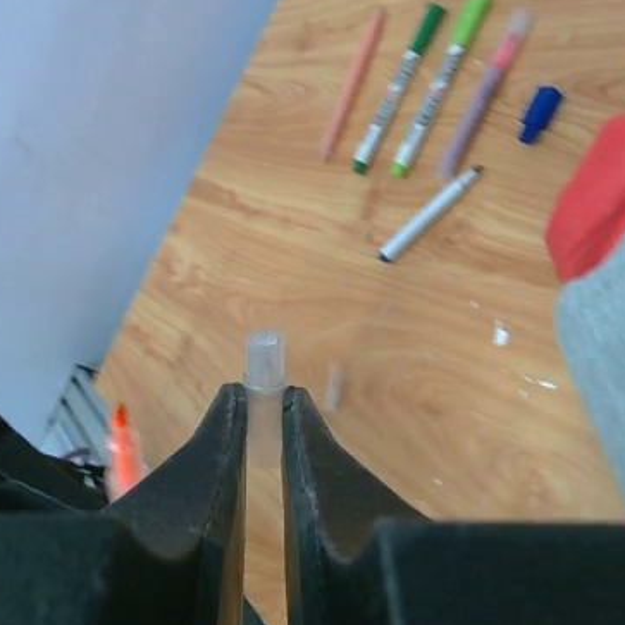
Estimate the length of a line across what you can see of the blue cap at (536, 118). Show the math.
Physical size ≈ 3.4 cm
Endpoints: (526, 141), (553, 86)
Size in pixels = √((553 - 526)² + (141 - 86)²) = 61 px
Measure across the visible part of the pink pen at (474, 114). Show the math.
Physical size ≈ 12.1 cm
Endpoints: (444, 175), (526, 11)
Size in pixels = √((526 - 444)² + (175 - 11)²) = 183 px
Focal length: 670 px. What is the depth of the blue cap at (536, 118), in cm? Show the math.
Distance from the camera = focal length · physical size / size in pixels = 670 · 3.4 / 61 = 37.3 cm
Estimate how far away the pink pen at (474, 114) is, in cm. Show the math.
Distance from the camera = focal length · physical size / size in pixels = 670 · 12.1 / 183 = 44.3 cm
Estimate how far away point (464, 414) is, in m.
0.365
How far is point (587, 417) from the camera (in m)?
0.311
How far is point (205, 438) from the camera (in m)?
0.110
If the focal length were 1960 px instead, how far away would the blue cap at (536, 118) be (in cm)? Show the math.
Distance from the camera = focal length · physical size / size in pixels = 1960 · 3.4 / 61 = 109.2 cm
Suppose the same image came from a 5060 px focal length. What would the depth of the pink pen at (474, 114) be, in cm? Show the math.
Distance from the camera = focal length · physical size / size in pixels = 5060 · 12.1 / 183 = 334.6 cm
